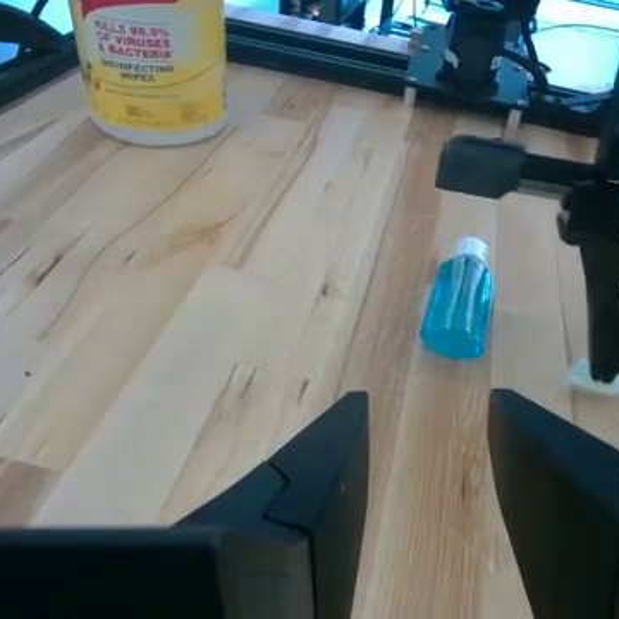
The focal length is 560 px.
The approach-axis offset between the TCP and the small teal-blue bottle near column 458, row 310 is 19.5cm.
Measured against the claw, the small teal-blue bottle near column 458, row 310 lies right.
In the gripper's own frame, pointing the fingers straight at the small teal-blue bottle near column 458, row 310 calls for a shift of 3.0cm to the right and 4.8cm down.
